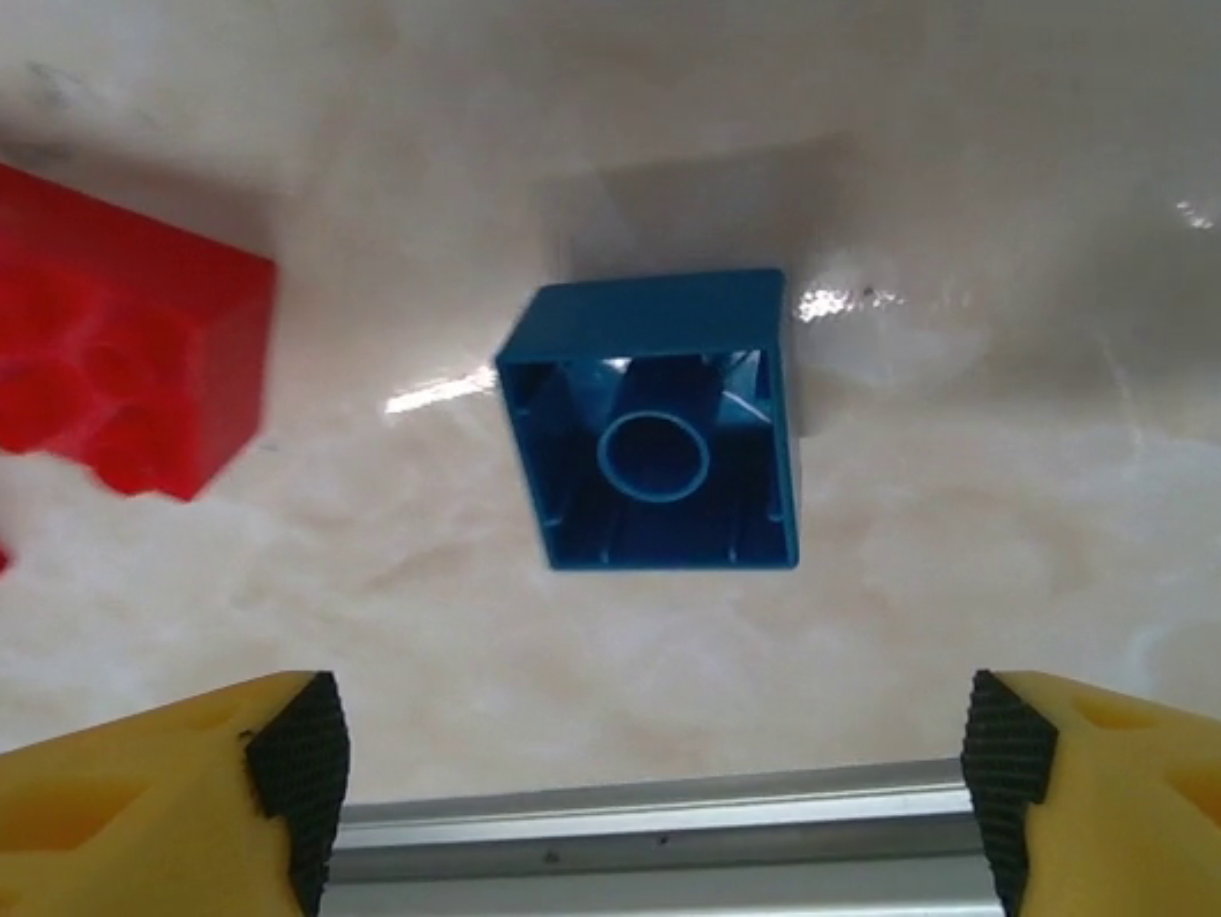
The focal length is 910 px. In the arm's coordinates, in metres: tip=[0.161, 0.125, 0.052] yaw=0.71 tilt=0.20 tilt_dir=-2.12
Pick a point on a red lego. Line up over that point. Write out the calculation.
Red lego: pixel (95, 335)
Going straight down, the gripper lands at: (689, 577)
Error right in the picture ≈ -0.076 m
Error up in the picture ≈ 0.025 m
Picture right, in the arm's axes = (cos(yaw), sin(yaw)) = (cos(0.71), sin(0.71)) = (0.758, 0.652)
Picture up, in the arm's axes = (-sin(yaw), cos(yaw)) = (-0.652, 0.758)
Move = error right · picture right + error up · picture up = -0.076 · (0.758, 0.652) + 0.025 · (-0.652, 0.758) = (-0.074, -0.031) m
New position = tip + move = (0.161, 0.125) + (-0.074, -0.031) = (0.087, 0.094) m
Distance to move = √((-0.074)² + (-0.031)²) = 0.080 m
Lined up already (within 0.02 m)? 0.080 ≥ 0.02, so no
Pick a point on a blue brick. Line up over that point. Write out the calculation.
Blue brick: pixel (643, 385)
Going straight down, the gripper lands at: (689, 577)
Error right in the picture ≈ -0.007 m
Error up in the picture ≈ 0.023 m
Picture right, in the arm's axes = (cos(yaw), sin(yaw)) = (cos(0.71), sin(0.71)) = (0.758, 0.652)
Picture up, in the arm's axes = (-sin(yaw), cos(yaw)) = (-0.652, 0.758)
Move = error right · picture right + error up · picture up = -0.007 · (0.758, 0.652) + 0.023 · (-0.652, 0.758) = (-0.020, 0.013) m
New position = tip + move = (0.161, 0.125) + (-0.020, 0.013) = (0.141, 0.138) m
Distance to move = √((-0.020)² + 0.013²) = 0.024 m
Lined up already (within 0.02 m)? 0.024 ≥ 0.02, so no
